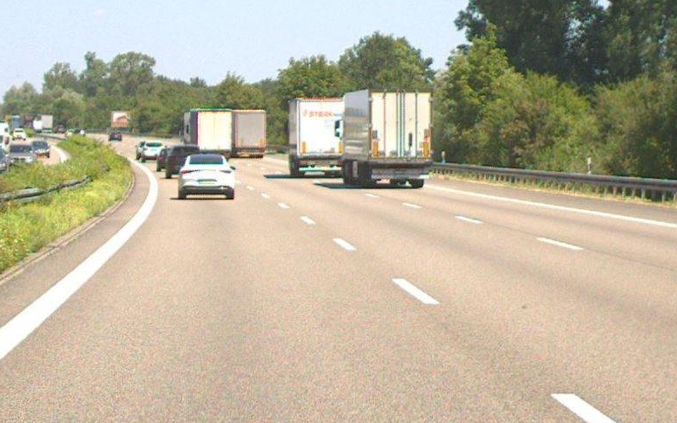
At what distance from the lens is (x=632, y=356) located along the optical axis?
2308 centimetres

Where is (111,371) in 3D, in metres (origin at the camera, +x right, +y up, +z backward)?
(-1.61, -1.13, -21.16)

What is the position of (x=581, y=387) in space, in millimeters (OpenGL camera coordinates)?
(1603, -1153, -19736)

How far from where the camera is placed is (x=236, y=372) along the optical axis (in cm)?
2121

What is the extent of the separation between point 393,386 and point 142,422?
2.92 metres

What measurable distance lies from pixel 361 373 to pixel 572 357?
2.29 metres

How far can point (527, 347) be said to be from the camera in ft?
78.5

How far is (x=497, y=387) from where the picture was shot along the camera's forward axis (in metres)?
19.6

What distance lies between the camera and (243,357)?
74.1 ft

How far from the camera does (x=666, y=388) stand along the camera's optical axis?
19687mm

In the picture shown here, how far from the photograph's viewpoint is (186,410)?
58.8 ft

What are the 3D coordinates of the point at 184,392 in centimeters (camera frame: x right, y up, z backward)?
(-99, -116, -1926)

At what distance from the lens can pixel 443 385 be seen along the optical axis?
20.1 m

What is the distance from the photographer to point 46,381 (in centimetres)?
2021

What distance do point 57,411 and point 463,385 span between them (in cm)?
342
